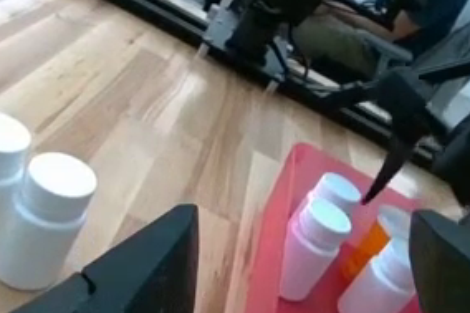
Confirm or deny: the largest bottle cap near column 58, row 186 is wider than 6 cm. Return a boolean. false
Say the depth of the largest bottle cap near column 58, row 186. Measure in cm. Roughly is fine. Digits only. 27
